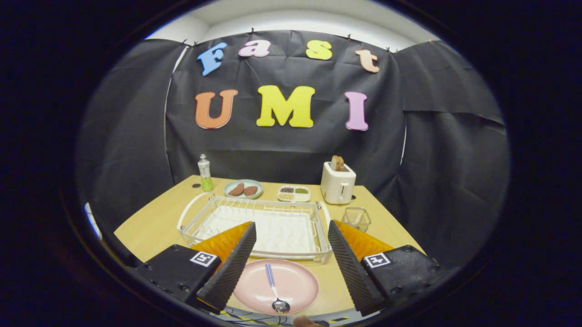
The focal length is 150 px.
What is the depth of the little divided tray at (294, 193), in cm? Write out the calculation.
Actual span ≈ 15.8 cm
Edges: (277, 193), (310, 194)
Span in the image = √((310 - 277)² + (194 - 193)²) = 33 px
Depth = focal length · actual span / span in the image = 150 · 15.8 / 33 = 71.8 cm
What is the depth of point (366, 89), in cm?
77.7
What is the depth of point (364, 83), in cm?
76.8
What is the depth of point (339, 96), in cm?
80.1
